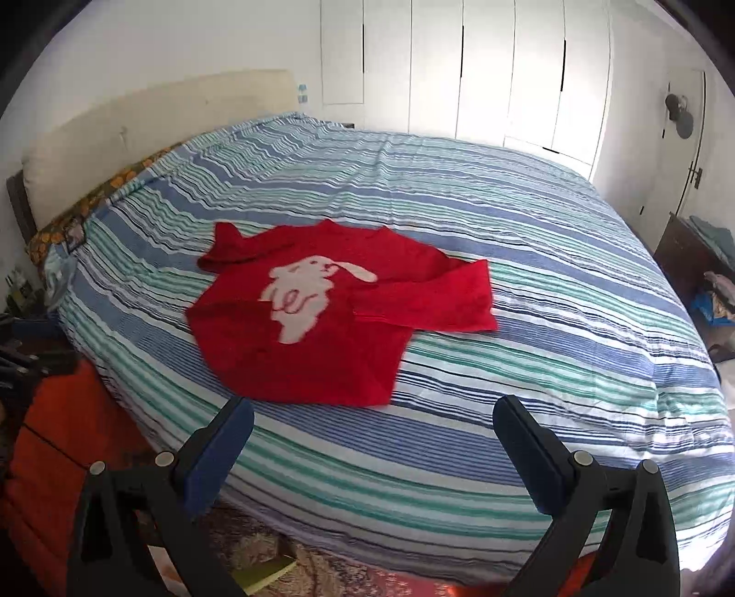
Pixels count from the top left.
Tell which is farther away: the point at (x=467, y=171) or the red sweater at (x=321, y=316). the point at (x=467, y=171)
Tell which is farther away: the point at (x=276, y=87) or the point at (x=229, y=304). the point at (x=276, y=87)
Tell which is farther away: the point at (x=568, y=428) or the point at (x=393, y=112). the point at (x=393, y=112)
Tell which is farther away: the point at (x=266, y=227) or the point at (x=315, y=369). the point at (x=266, y=227)
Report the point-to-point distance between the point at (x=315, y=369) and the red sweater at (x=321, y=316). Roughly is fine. 97 millimeters
